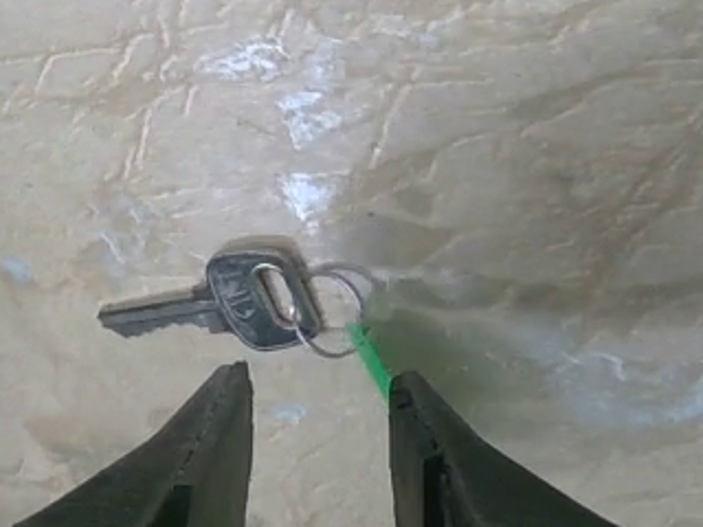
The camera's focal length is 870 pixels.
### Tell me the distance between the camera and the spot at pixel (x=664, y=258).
It's about 149 mm away.

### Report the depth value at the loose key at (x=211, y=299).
It's roughly 182 mm from the lens.

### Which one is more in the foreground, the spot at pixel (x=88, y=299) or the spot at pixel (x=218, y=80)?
I'd say the spot at pixel (x=218, y=80).

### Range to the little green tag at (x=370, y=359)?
177 mm from the camera.

